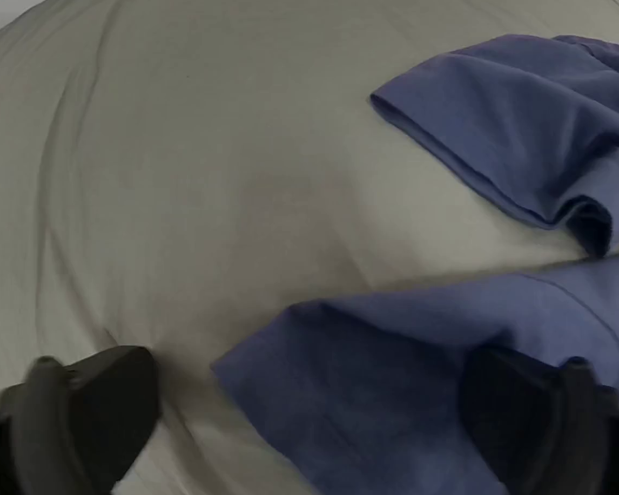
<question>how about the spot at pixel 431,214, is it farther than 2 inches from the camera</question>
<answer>yes</answer>
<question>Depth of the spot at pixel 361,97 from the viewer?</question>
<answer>0.126 meters</answer>
